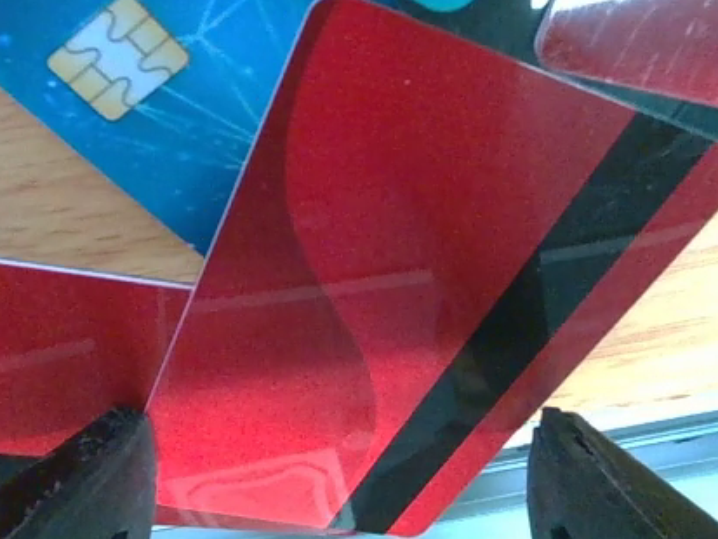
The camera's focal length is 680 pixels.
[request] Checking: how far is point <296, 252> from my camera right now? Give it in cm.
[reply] It's 7.8cm away.
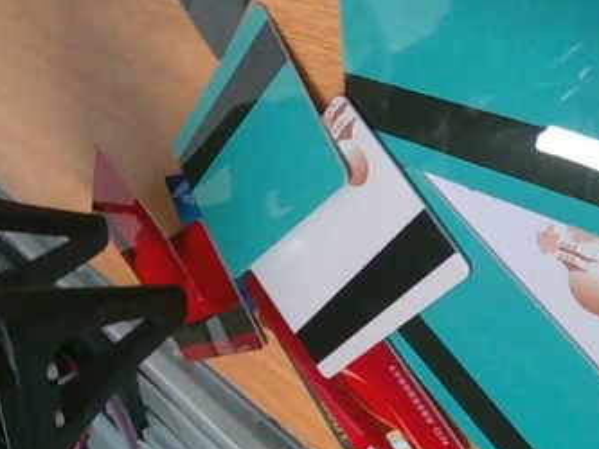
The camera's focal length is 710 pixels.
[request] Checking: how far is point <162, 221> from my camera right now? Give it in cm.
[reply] It's 29.1cm away.
